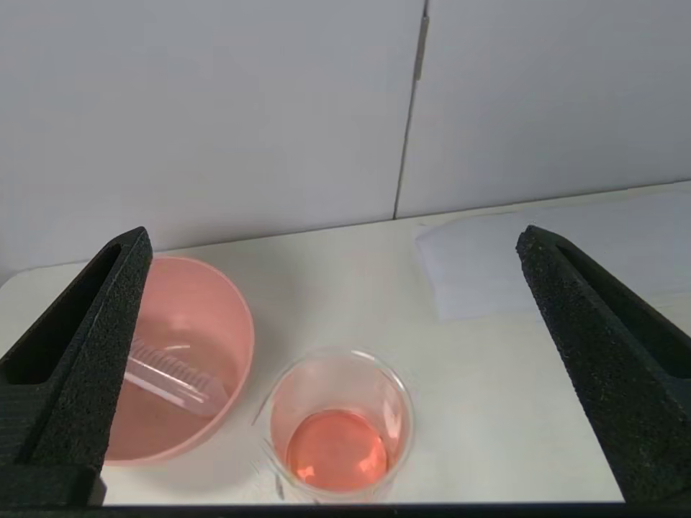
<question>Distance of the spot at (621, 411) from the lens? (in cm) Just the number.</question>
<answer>8.4</answer>
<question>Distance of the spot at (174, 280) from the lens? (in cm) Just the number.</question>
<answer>35.3</answer>
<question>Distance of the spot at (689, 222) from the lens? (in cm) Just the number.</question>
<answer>46.1</answer>
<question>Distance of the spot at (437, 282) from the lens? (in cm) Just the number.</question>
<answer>42.0</answer>
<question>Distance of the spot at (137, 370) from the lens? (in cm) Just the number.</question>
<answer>32.3</answer>
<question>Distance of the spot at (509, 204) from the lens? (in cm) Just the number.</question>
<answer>48.2</answer>
